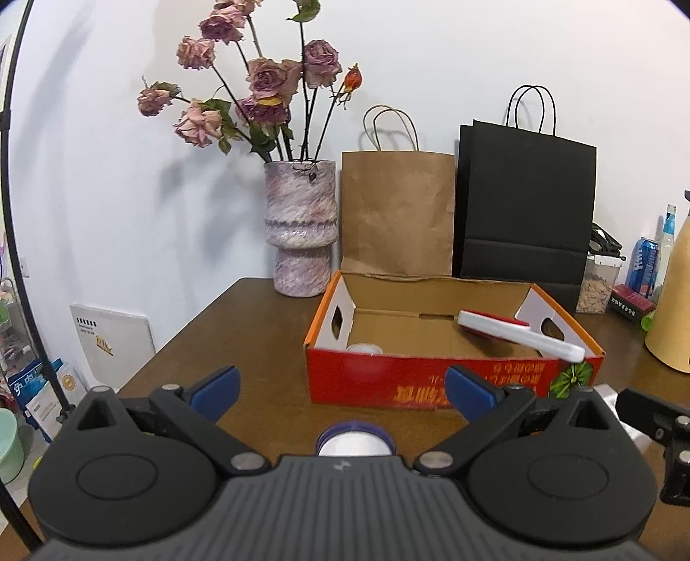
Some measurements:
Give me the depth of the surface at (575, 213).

443 millimeters.

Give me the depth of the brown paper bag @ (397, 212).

540 millimeters.

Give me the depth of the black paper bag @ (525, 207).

461 millimeters.

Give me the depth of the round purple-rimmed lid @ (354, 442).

264 millimeters.

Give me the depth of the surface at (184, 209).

663 millimeters.

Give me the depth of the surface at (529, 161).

437 millimeters.

